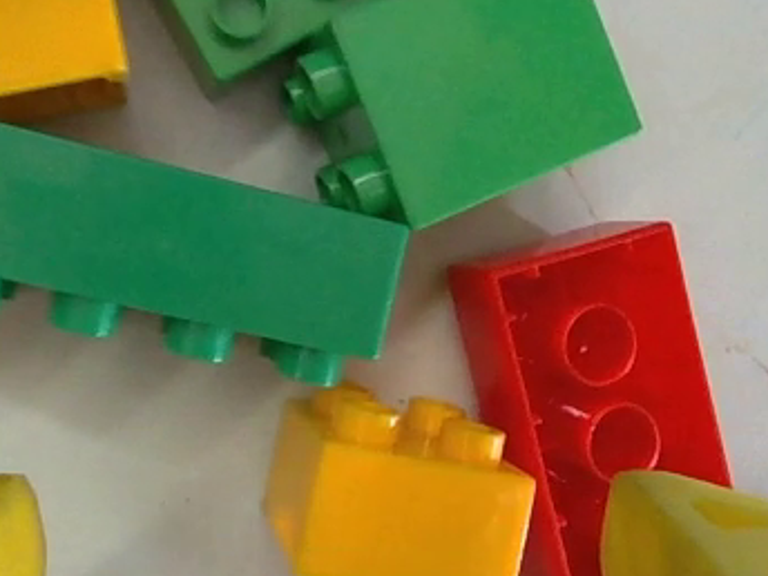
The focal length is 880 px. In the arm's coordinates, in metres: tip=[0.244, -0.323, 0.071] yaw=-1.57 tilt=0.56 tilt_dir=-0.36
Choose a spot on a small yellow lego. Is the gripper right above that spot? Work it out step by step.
Small yellow lego: at (398, 498)
Spot straight below the gripper: (260, 437)
Offset right in the image ≈ 0.016 m
Offset up in the image ≈ -0.005 m
Image right, in the arm's axes = (cos(yaw), sin(yaw)) = (cos(-1.57), sin(-1.57)) = (0.001, -1.000)
Image up, in the arm's axes = (-sin(yaw), cos(yaw)) = (1.000, 0.001)
Move = offset right × image right + offset up × image up = 0.016 × (0.001, -1.000) + (-0.005) × (1.000, 0.001) = (-0.005, -0.016) m
Target = tip + move = (0.244, -0.323) + (-0.005, -0.016) = (0.239, -0.339) m
Distance to move = √((-0.005)² + (-0.016)²) = 0.017 m
Lined up (within 0.02 m)? 0.017 < 0.02, so yes
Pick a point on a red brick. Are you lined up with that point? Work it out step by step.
Red brick: at (592, 362)
Spot straight below the gripper: (260, 437)
Offset right in the image ≈ 0.052 m
Offset up in the image ≈ 0.011 m
Image right, in the arm's axes = (cos(yaw), sin(yaw)) = (cos(-1.57), sin(-1.57)) = (0.001, -1.000)
Image up, in the arm's axes = (-sin(yaw), cos(yaw)) = (1.000, 0.001)
Move = offset right × image right + offset up × image up = 0.052 × (0.001, -1.000) + 0.011 × (1.000, 0.001) = (0.011, -0.052) m
Target = tip + move = (0.244, -0.323) + (0.011, -0.052) = (0.255, -0.375) m
Distance to move = √(0.011² + (-0.052)²) = 0.053 m
Lined up (within 0.02 m)? 0.053 ≥ 0.02, so no
